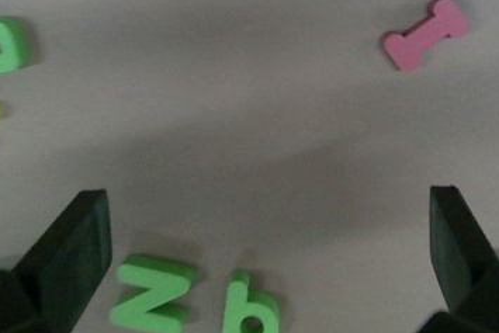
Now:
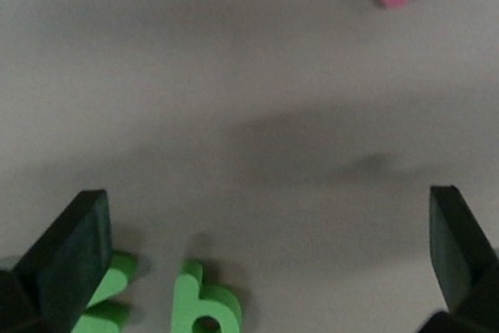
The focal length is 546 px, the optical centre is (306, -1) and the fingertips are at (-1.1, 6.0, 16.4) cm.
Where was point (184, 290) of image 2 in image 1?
[235, 294]
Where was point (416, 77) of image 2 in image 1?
[423, 125]
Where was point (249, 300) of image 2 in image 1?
[286, 304]
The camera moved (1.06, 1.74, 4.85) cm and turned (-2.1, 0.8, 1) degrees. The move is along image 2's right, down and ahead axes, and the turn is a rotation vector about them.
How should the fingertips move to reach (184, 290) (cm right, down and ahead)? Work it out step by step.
Match in image 1: (235, 294)
Lens distortion: small
With the camera's turn undone = (235, 294) rotated by (2.1, -0.8, -1) degrees = (234, 270)
Parallax in x = 234 - 184 = 50 px
Pixels from centre = 234 - 306 = -72 px
Depth = (focal length × move right - pixels from centre × move ahead) / parallax = (546 × 1.06 - (-72) × 4.85) / 50 = (578.76 - (-349.2)) / 50 = 927.96 / 50 = 18.6 cm
Right of the camera = (x - centre x) × depth / focal length = (184 - 306) × 18.6 / 546 = -4.2 cm
Down from the camera = (y - centre y) × depth / focal length = (290 - (-1)) × 18.6 / 546 = 9.9 cm
From the fingertips = (right, down, depth) - fingertips = (-4.2, 9.9, 18.6) - (-1.1, 6.0, 16.4) = (-3.1, 3.9, 2.2) cm
Between the fingers? no
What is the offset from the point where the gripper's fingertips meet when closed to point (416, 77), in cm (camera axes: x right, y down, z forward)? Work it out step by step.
Match in image 1: (423, 125)
Lens distortion: small
With the camera's turn undone = (423, 125) rotated by (2.1, -0.8, -1) degrees = (416, 102)
Parallax in y = 102 - 77 = 25 px
Pixels from centre = 102 - (-1) = 103 px
Depth = (focal length × move down - pixels from centre × move ahead) / parallax = (546 × 1.74 - 103 × 4.85) / 25 = (950.04 - 499.55) / 25 = 450.49 / 25 = 18.0 cm
Right of the camera = (x - centre x) × depth / focal length = (416 - 306) × 18.0 / 546 = 3.6 cm
Down from the camera = (y - centre y) × depth / focal length = (77 - (-1)) × 18.0 / 546 = 2.6 cm
From the fingertips = (right, down, depth) - fingertips = (3.6, 2.6, 18.0) - (-1.1, 6.0, 16.4) = (4.7, -3.4, 1.6) cm
Between the fingers? no
